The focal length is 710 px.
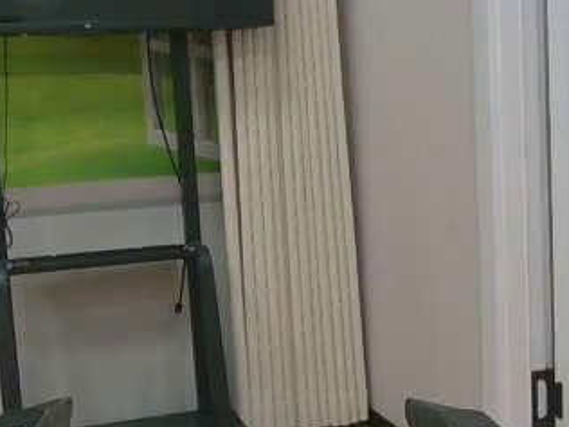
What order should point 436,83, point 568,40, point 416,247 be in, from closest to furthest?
point 568,40 → point 436,83 → point 416,247

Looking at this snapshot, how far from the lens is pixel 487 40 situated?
1458 mm

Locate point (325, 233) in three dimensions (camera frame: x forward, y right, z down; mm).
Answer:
(2040, 112, 58)

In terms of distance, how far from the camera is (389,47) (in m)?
1.82

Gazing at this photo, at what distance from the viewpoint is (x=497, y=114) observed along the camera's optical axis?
4.785ft

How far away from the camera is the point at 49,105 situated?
1.87 m

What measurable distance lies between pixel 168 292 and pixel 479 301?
2.874ft

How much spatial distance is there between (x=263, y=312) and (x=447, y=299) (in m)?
0.55

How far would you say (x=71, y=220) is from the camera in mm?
1900

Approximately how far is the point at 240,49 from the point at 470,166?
741mm

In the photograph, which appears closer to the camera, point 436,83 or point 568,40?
point 568,40

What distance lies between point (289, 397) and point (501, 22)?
45.43 inches

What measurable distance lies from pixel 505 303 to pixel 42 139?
123.1 centimetres

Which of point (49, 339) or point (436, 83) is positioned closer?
point (436, 83)

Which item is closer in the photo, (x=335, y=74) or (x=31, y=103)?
(x=31, y=103)

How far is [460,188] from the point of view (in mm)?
1593

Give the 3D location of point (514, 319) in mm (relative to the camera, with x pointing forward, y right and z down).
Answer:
(1495, 468, 220)

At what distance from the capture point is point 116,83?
75.76 inches

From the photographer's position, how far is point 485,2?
145.5 cm

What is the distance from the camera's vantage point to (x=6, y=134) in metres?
1.84

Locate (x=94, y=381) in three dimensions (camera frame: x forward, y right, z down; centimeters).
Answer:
(194.9, -54.2, 47.9)

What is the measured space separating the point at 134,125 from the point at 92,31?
0.30 m

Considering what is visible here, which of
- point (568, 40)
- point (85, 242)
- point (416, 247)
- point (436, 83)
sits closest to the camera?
point (568, 40)
